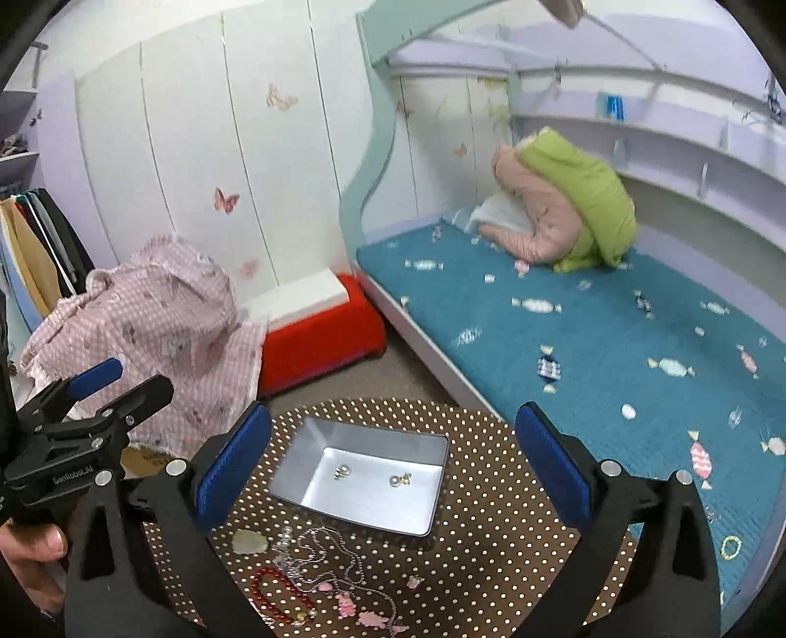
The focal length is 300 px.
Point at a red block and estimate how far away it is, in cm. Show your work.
Position in the image: (315, 346)
Edges: (262, 350), (375, 309)
Size in pixels = √((375 − 262)² + (350 − 309)²) = 120 px
Actual size ≈ 50.9 cm
Distance = focal length × actual size ÷ size in pixels = 300 × 50.9 ÷ 120 = 127.2 cm
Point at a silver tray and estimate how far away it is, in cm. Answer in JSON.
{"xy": [339, 470], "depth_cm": 29.3}
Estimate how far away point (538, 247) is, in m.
1.064
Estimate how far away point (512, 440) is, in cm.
29.4
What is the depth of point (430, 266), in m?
1.241
